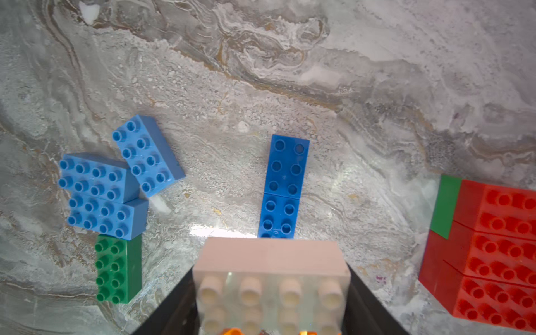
fingertips to the white brick at (271, 278) under 0.02 meters? Reply YES or NO.
Answer:
NO
